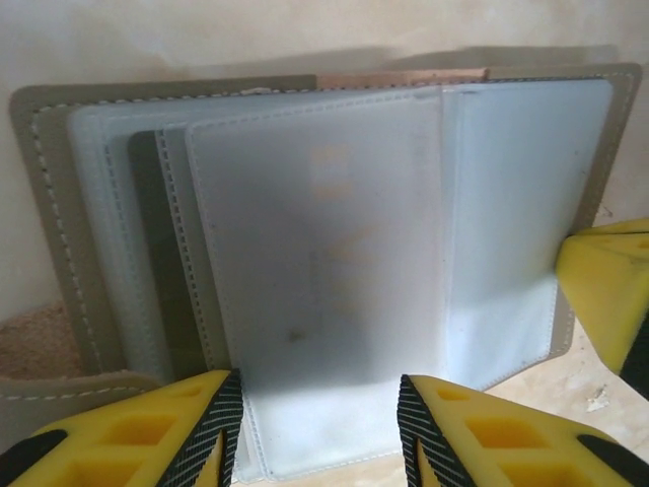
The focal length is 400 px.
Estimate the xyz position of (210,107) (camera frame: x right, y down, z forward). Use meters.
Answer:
(-0.021, -0.027, 0.078)

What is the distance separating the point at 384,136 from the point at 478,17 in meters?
0.044

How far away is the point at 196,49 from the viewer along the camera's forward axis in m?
0.079

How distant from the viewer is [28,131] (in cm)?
7.2

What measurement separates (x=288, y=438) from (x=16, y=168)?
0.297 ft

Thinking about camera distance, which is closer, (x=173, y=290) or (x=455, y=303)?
(x=173, y=290)

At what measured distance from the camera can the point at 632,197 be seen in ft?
0.483

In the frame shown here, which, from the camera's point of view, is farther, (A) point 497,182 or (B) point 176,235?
(A) point 497,182

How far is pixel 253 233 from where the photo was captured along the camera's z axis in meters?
0.087

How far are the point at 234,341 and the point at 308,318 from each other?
1.8cm

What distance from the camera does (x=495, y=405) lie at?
2.91 inches

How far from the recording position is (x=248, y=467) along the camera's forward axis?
110 mm

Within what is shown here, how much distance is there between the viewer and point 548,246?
128 mm

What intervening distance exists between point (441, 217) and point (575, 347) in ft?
0.344

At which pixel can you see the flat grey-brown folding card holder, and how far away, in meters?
(46, 223), 0.077 meters

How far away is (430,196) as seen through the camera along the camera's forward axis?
101 mm

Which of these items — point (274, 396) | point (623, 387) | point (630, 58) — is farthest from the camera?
point (623, 387)

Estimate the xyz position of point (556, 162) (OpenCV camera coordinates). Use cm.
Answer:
(7.0, -2.5, 11.7)
